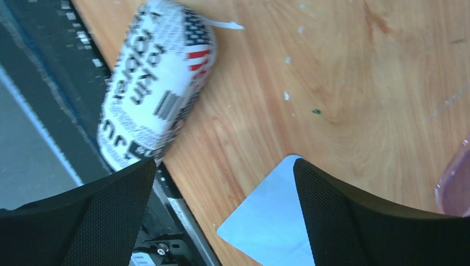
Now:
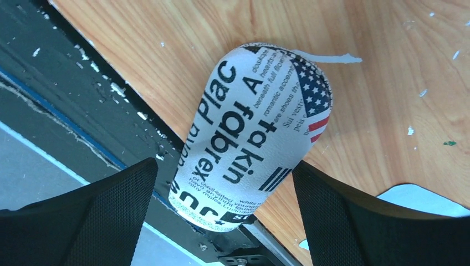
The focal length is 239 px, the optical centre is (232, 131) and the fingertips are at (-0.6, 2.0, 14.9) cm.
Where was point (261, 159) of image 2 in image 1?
[155, 79]
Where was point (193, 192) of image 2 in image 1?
[111, 118]
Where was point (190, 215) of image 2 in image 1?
[107, 149]
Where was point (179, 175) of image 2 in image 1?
[105, 102]
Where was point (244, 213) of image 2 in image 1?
[144, 145]
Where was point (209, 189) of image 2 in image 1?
[121, 114]
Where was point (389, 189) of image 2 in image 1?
[282, 160]
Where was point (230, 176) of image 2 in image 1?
[135, 97]
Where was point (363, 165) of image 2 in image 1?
[259, 131]
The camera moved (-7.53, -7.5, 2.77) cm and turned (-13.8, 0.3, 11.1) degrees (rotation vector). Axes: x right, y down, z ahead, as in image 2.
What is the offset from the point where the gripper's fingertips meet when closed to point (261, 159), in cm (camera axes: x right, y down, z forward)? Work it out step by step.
In image 1: (155, 79)
Lens distortion: small
With the camera's turn undone = (155, 79) rotated by (13.8, -0.3, -11.1) degrees = (132, 32)
Parallax in x = 132 - 261 = -129 px
Pixels from centre = 132 - 232 = -100 px
Depth = (focal length · move right - pixels from centre · move ahead) / parallax = (239 · (-7.53) - (-100) · 2.77) / (-129) = (-1799.67 - (-277)) / (-129) = -1522.67 / (-129) = 11.8 cm
Right of the camera = (x - centre x) · depth / focal length = (261 - 232) · 11.8 / 239 = 1.4 cm
Down from the camera = (y - centre y) · depth / focal length = (159 - 131) · 11.8 / 239 = 1.4 cm
From the fingertips = (right, down, depth) - fingertips = (1.4, 1.4, 11.8) - (-0.6, 2.0, 14.9) = (2.0, -0.6, -3.1) cm
Would closing now pinch that exact spot? no
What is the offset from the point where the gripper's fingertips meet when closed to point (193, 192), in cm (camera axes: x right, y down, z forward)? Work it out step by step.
In image 1: (111, 118)
Lens distortion: small
With the camera's turn undone = (111, 118) rotated by (13.8, -0.3, -11.1) degrees = (100, 84)
Parallax in y = 84 - 192 = -108 px
Pixels from centre = 84 - 131 = -47 px
Depth = (focal length · move down - pixels from centre · move ahead) / parallax = (239 · (-7.5) - (-47) · 2.77) / (-108) = (-1792.5 - (-130.19)) / (-108) = -1662.31 / (-108) = 15.4 cm
Right of the camera = (x - centre x) · depth / focal length = (193 - 232) · 15.4 / 239 = -2.5 cm
Down from the camera = (y - centre y) · depth / focal length = (192 - 131) · 15.4 / 239 = 3.9 cm
From the fingertips = (right, down, depth) - fingertips = (-2.5, 3.9, 15.4) - (-0.6, 2.0, 14.9) = (-1.9, 1.9, 0.5) cm
Would closing now pinch that exact spot? maybe
